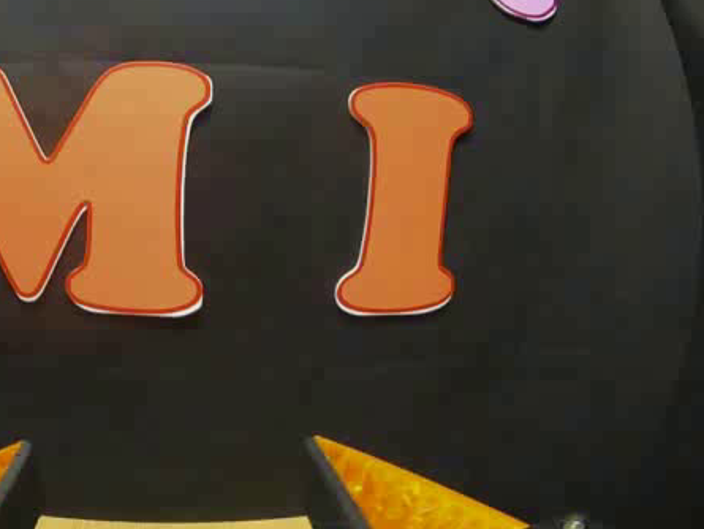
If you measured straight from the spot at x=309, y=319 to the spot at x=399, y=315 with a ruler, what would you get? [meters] Around 0.118 m
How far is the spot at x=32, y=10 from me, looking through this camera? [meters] Around 0.457 m
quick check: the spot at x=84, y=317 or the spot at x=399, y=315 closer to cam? The spot at x=84, y=317
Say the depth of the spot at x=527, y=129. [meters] Around 0.697 m
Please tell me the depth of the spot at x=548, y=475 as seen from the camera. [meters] Around 0.757 m
